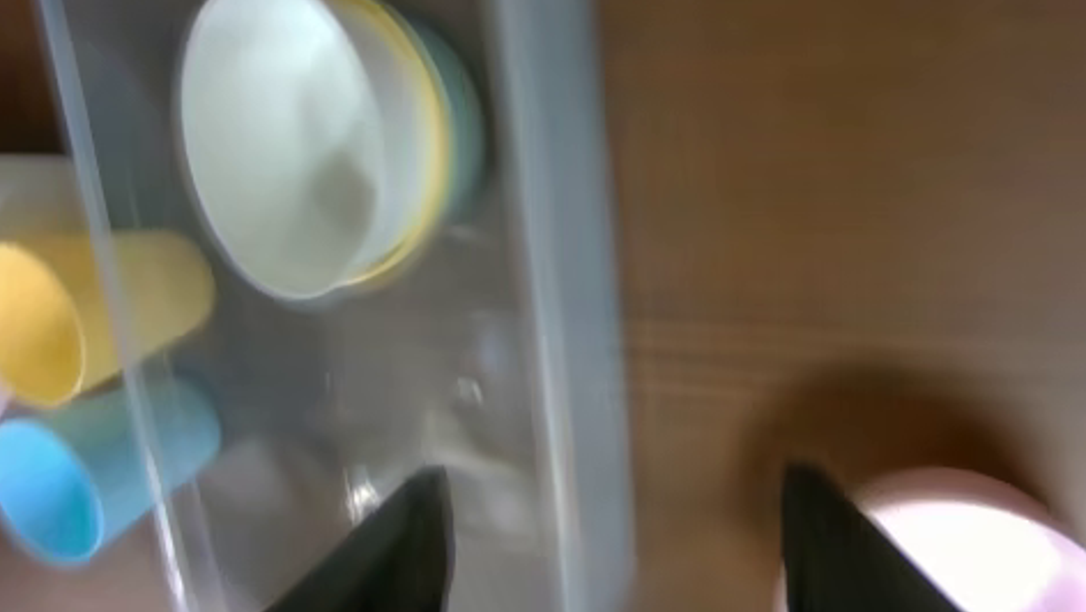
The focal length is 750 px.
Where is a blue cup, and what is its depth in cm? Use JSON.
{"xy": [70, 498], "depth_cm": 38.7}
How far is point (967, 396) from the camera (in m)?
0.287
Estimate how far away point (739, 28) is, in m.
0.287
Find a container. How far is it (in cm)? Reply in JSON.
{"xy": [449, 371], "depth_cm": 36.7}
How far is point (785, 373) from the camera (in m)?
0.310
